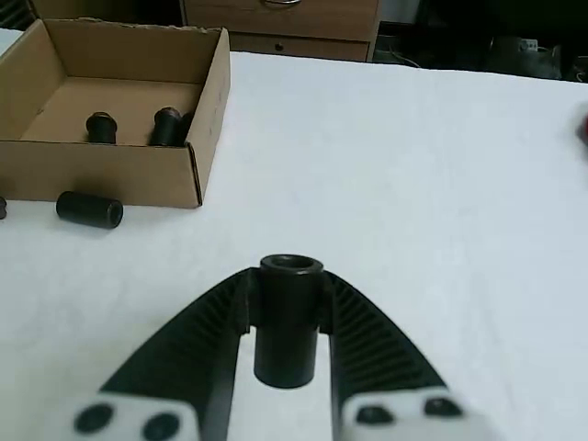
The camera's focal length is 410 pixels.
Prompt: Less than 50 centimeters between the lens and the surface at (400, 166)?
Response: yep

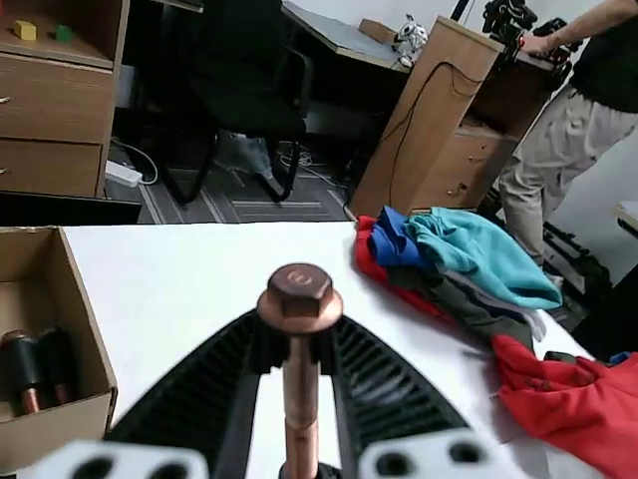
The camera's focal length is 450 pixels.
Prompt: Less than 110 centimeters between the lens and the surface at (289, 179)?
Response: nope

